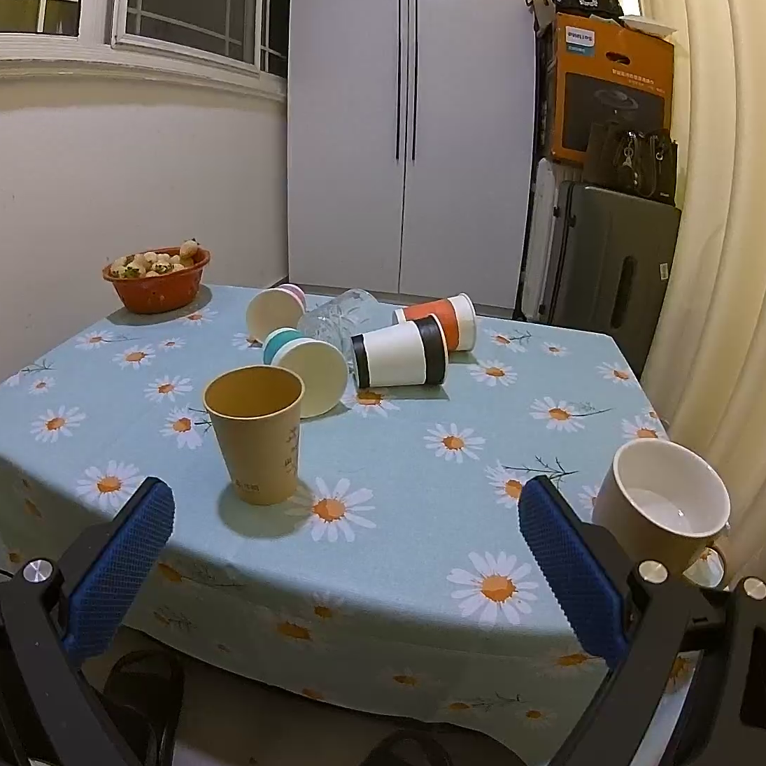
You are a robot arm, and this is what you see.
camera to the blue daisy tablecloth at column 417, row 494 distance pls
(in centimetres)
31.8 cm
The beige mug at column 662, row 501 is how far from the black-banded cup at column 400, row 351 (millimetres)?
285 mm
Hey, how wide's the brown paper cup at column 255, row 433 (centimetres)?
5.6 cm
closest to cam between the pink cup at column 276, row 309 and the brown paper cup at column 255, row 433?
the brown paper cup
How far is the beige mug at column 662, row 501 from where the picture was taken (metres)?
0.257 m
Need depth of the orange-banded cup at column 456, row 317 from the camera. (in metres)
0.491 m
